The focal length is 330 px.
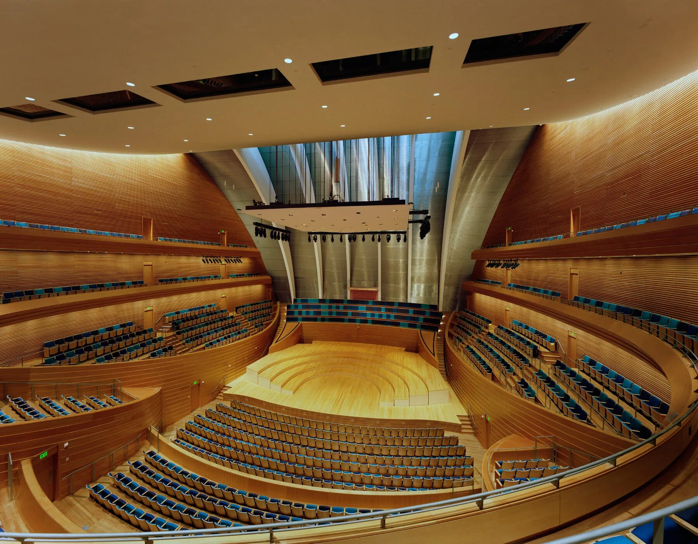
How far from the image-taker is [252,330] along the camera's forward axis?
17.0m

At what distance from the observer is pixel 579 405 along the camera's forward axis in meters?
7.02

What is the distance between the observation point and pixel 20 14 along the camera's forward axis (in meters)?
3.75

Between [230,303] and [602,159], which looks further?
[230,303]

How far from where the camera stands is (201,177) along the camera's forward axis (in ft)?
53.8

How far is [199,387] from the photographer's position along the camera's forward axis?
12508 mm

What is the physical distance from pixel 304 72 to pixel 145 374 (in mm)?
10281

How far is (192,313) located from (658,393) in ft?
54.6

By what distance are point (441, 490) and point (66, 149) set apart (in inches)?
585

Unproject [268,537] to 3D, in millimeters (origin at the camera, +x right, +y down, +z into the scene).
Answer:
(-706, 2346, 2867)

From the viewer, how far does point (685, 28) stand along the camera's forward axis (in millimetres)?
4414

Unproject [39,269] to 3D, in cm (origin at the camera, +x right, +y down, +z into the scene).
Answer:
(-955, -8, 1004)

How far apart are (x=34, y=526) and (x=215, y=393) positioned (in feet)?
25.4

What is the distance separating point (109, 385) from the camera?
965 centimetres

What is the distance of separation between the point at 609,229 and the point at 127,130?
12125 millimetres

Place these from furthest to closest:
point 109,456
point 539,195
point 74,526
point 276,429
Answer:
1. point 539,195
2. point 276,429
3. point 109,456
4. point 74,526

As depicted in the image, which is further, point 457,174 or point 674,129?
point 457,174

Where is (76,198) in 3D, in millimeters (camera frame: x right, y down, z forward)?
(-9334, -2531, 11148)

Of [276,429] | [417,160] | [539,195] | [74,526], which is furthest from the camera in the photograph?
[417,160]

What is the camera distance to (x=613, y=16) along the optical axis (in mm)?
4094

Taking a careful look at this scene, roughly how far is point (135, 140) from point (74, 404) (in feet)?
23.0

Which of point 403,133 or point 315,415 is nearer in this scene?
point 403,133

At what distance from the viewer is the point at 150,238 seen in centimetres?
1380
